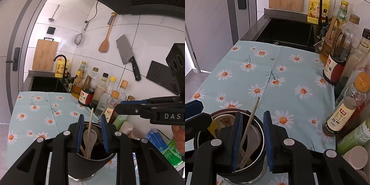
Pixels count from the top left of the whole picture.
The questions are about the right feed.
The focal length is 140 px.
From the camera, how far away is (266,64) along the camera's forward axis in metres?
0.546

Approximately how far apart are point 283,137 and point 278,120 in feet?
0.977

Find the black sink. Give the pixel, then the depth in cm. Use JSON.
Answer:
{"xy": [287, 31], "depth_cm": 96.0}

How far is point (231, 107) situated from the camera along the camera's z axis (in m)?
0.399

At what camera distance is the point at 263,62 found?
1.804ft

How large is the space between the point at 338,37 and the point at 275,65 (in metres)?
0.267

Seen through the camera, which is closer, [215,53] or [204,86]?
[204,86]

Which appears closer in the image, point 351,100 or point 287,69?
point 351,100

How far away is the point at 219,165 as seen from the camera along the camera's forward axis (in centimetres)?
6.5

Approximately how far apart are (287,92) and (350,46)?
10.14 inches

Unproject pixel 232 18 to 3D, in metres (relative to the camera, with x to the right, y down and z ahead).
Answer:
(-0.378, -0.660, 1.077)

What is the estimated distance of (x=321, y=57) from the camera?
59.7 centimetres

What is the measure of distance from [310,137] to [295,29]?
822 mm

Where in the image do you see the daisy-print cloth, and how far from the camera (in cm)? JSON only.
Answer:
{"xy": [276, 75], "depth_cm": 50.6}

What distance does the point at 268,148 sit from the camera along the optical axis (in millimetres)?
85

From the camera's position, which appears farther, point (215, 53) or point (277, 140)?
point (215, 53)

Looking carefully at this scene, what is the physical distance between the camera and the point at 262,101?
42.6cm

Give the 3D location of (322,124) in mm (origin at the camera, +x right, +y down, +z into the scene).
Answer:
(133, 95, 387)

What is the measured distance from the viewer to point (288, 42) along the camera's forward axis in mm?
1024
